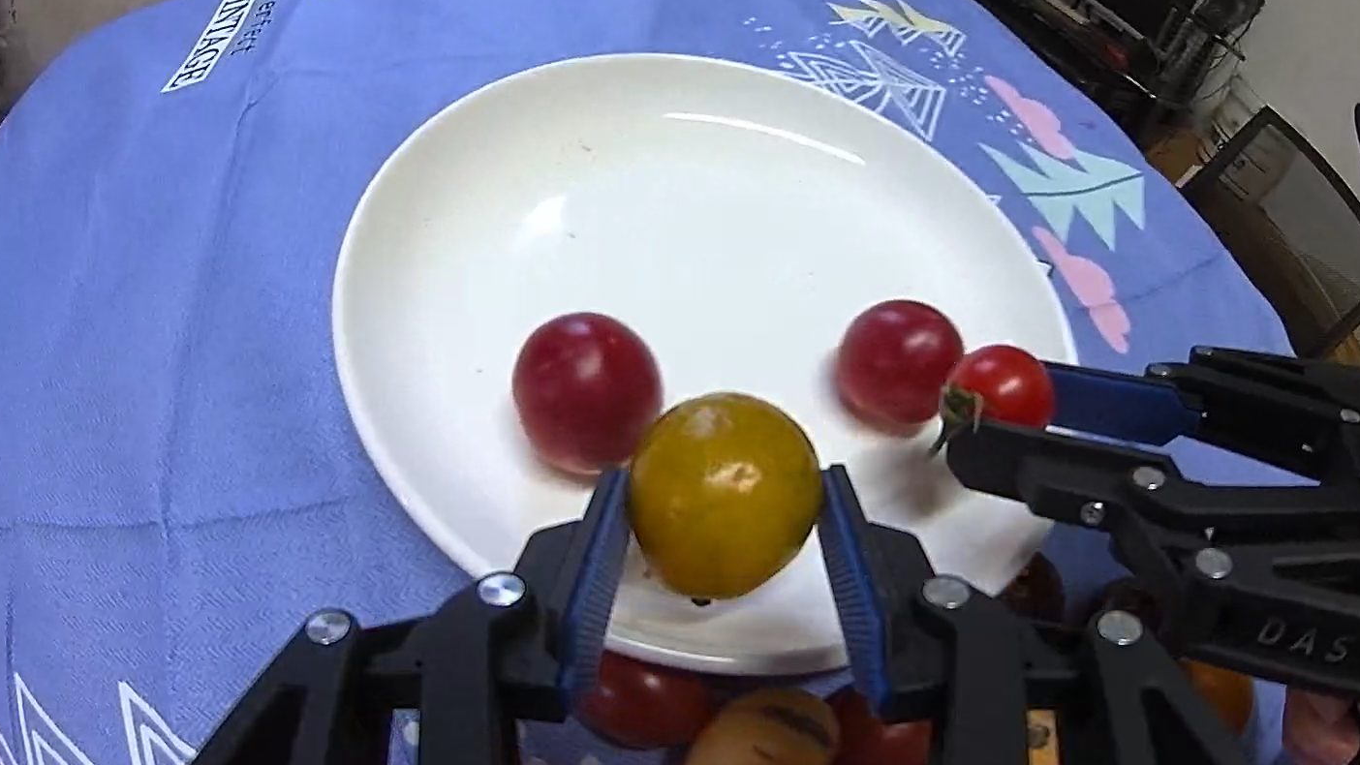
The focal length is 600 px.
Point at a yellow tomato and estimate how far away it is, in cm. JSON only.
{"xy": [724, 474], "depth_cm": 10.3}
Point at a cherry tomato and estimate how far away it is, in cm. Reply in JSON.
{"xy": [584, 378], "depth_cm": 13.6}
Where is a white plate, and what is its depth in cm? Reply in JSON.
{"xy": [719, 207], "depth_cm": 24.0}
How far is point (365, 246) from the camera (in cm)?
15.6
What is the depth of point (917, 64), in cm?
39.2
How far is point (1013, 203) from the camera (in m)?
0.311
